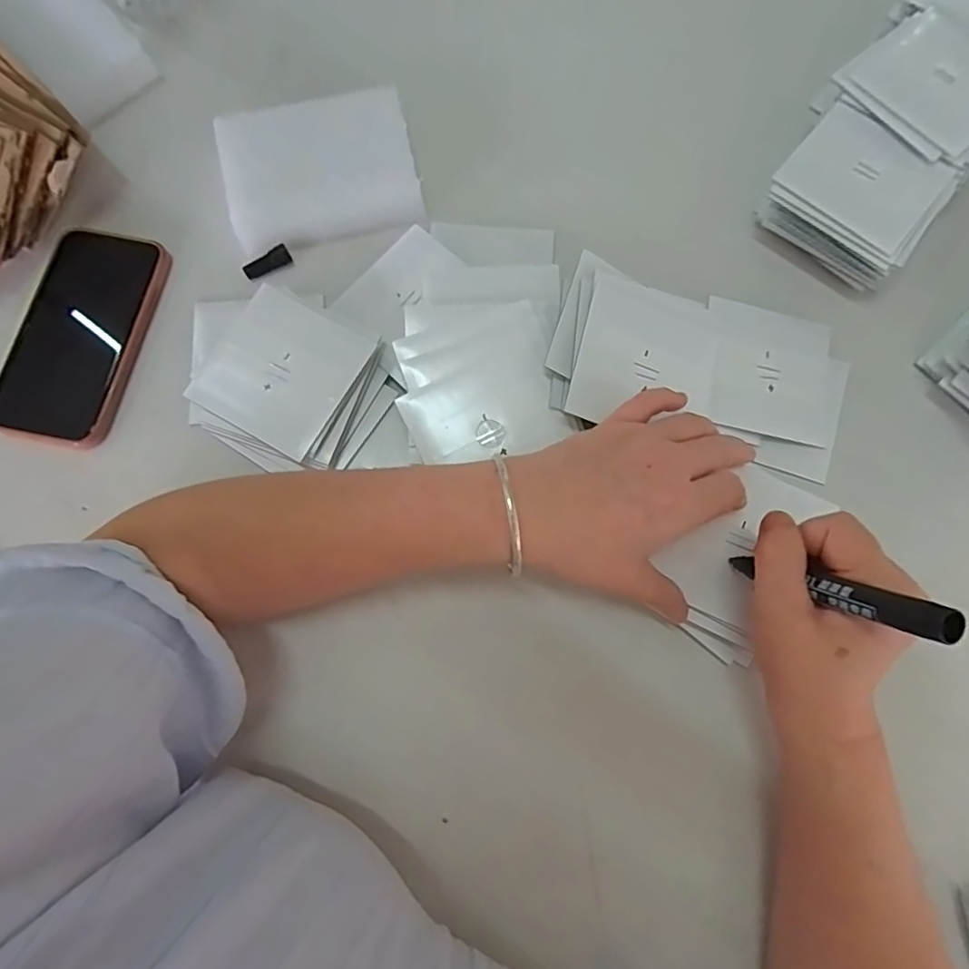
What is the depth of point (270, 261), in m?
0.394
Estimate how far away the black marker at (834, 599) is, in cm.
26.4
